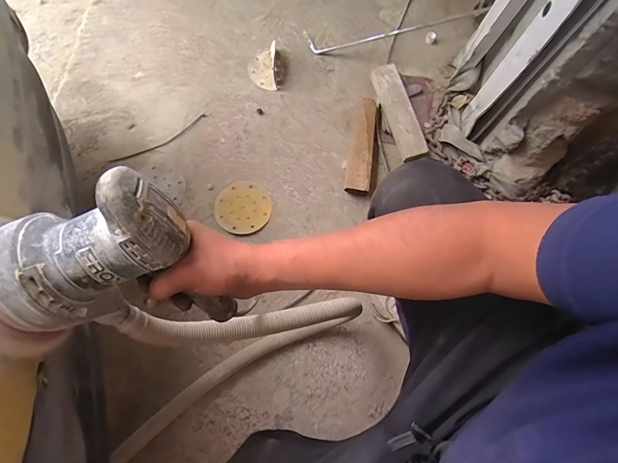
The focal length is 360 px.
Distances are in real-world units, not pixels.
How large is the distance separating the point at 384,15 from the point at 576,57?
2.092 ft

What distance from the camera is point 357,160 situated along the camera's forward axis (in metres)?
0.907

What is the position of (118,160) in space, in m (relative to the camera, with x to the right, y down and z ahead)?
(-0.531, -0.198, 0.987)

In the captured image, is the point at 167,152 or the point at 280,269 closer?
the point at 280,269

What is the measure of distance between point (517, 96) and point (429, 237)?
618 mm

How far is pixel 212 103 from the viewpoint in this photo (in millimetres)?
1008

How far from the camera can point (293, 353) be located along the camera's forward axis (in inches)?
32.10

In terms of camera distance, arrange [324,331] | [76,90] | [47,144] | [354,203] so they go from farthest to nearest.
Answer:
1. [76,90]
2. [354,203]
3. [324,331]
4. [47,144]

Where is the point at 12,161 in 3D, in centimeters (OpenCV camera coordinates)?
(-35.7, -8.5, 42.8)

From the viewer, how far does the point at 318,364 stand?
2.668ft

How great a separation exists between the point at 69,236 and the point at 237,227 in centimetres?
57.9

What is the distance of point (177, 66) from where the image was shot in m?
1.037

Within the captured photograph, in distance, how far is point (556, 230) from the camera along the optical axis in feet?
0.885

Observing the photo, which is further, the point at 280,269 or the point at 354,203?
the point at 354,203

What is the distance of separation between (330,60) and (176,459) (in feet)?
3.617

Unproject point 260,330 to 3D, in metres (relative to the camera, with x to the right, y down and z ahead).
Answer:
(-0.073, 0.150, 0.539)

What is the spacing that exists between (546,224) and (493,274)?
0.062 meters

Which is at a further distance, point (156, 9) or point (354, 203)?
point (156, 9)

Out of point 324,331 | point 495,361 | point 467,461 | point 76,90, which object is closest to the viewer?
point 467,461

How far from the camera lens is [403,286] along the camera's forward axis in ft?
1.174

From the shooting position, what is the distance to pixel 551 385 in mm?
268

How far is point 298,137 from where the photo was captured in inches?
38.62

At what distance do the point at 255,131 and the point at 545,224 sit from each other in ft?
2.696
